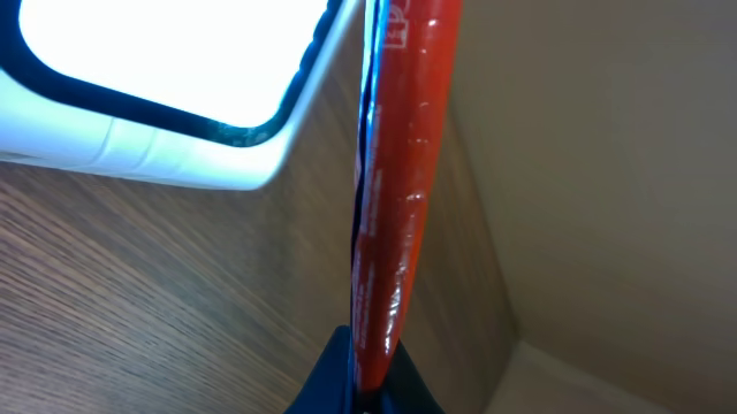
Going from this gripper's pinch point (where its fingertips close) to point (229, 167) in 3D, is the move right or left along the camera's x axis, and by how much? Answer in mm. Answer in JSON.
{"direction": "left", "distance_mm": 43}

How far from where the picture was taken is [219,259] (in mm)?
193

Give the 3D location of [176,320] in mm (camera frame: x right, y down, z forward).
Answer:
(-93, 57, 185)

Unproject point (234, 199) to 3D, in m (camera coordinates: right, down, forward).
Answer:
(-0.067, -0.003, 0.192)

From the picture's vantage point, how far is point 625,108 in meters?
0.225

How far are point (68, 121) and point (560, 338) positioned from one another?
0.635 meters

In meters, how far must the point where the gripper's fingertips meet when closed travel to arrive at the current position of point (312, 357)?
0.190

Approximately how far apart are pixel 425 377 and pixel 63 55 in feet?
1.403

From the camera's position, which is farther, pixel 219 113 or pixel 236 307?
pixel 236 307

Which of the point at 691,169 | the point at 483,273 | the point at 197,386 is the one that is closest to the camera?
the point at 197,386

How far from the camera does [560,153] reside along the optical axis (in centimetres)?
28.3

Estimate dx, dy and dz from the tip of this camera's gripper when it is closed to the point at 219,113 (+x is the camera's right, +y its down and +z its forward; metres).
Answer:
(-0.042, -0.062, 0.014)

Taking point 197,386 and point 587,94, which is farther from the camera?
point 587,94

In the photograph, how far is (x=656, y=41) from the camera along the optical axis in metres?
0.188

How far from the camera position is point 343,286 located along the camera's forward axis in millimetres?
274

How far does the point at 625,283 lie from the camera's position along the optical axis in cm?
35.8

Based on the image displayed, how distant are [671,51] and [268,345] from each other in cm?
27.6

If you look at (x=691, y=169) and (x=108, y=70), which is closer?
(x=108, y=70)

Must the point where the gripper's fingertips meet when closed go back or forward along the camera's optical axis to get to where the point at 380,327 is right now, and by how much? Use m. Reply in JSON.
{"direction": "back", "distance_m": 0.029}

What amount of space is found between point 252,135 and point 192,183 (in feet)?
0.080

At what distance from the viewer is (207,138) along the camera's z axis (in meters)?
0.110

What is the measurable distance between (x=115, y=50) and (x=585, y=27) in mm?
223

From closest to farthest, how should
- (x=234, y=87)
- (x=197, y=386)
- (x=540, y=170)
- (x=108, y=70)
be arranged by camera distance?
(x=108, y=70)
(x=234, y=87)
(x=197, y=386)
(x=540, y=170)

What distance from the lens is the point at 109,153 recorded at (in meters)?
0.096

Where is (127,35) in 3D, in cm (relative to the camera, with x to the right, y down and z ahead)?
(-5.4, -3.9, 8.5)

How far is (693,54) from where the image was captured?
0.600 ft

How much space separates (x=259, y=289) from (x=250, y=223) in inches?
1.65
